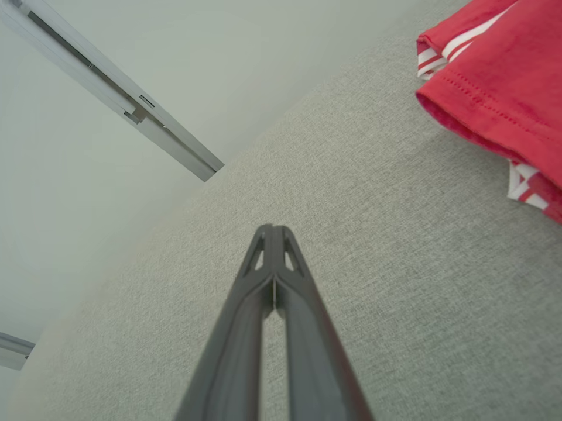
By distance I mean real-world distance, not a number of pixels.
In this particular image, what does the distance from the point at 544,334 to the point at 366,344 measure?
7.3cm

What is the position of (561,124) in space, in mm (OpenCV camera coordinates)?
(115, -35, 120)

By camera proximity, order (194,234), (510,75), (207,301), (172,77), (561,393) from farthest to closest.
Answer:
(172,77), (194,234), (207,301), (510,75), (561,393)

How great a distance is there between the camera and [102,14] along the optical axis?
471mm

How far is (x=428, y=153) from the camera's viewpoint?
195 mm

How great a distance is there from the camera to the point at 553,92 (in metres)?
0.126

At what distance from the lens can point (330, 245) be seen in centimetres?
20.0

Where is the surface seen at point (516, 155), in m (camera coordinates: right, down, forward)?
(0.109, -0.025, 0.136)

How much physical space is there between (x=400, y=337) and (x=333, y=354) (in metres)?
0.103

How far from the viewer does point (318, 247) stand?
0.675 ft

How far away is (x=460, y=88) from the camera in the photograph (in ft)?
0.498

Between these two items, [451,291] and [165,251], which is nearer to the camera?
[451,291]

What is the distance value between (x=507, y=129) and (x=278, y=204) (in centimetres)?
16.9

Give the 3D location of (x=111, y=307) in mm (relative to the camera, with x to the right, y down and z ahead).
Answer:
(-231, 133, 378)

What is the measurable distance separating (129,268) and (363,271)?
37.2 centimetres

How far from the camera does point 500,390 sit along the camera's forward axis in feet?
0.372

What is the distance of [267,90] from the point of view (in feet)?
2.109

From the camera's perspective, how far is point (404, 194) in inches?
7.41

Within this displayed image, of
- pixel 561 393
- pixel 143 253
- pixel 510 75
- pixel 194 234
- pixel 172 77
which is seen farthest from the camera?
pixel 172 77

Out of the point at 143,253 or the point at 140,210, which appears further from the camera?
the point at 140,210

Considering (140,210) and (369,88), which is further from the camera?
(140,210)

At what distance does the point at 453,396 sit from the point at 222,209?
261mm

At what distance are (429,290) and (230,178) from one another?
27.2 centimetres
